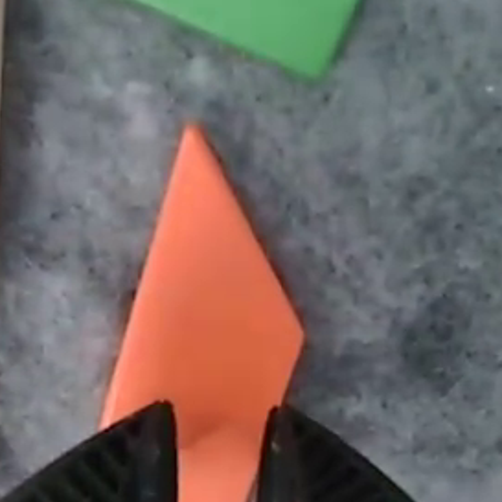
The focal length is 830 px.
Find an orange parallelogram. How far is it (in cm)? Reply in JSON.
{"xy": [206, 302], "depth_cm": 12.6}
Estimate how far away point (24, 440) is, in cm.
14.1
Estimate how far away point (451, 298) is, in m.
0.131
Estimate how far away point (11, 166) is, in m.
0.126
